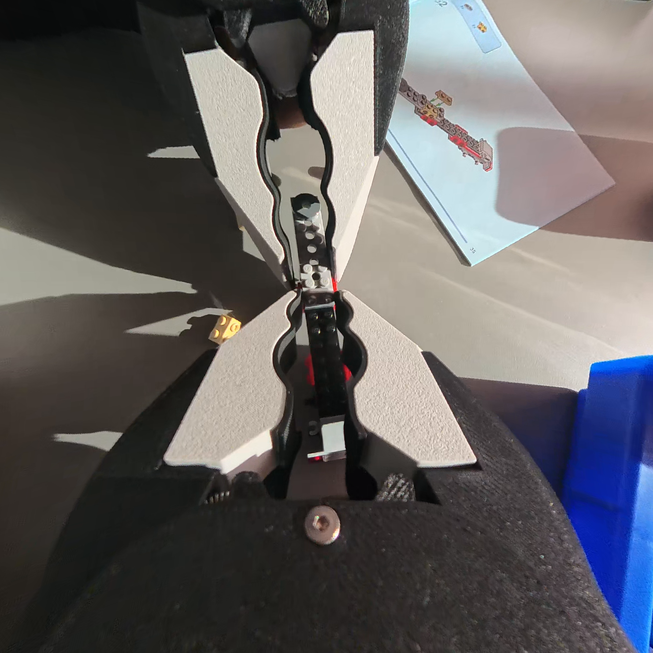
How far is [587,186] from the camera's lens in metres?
0.203

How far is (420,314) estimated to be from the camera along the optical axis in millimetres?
178

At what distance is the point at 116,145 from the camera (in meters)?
0.183

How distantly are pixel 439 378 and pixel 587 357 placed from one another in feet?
0.510

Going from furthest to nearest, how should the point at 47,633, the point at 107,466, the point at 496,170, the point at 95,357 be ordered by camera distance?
the point at 496,170
the point at 95,357
the point at 107,466
the point at 47,633

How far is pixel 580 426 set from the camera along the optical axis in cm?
16.0

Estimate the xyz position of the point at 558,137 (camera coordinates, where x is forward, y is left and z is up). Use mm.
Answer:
(209, -164, 133)

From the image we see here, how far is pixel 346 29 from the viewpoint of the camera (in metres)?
0.106

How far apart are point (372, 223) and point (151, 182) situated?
5.51 inches

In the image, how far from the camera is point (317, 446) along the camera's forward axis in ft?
0.518

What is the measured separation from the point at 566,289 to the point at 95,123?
1.042ft

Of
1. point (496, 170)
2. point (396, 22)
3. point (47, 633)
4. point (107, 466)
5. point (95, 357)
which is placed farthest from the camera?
point (496, 170)

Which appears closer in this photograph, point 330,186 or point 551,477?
point 330,186

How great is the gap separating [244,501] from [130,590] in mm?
19

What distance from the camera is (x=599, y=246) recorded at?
19.5cm

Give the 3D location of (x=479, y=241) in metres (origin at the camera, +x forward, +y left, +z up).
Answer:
(0.189, -0.098, 0.054)

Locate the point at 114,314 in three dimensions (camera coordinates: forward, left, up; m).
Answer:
(0.164, 0.119, 0.007)

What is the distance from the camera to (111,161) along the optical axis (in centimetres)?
18.1

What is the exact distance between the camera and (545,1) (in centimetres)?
23.3

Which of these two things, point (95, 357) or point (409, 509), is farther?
point (95, 357)

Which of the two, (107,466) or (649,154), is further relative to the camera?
(649,154)

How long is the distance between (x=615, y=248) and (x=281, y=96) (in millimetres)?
228

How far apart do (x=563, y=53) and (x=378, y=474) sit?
33.2cm
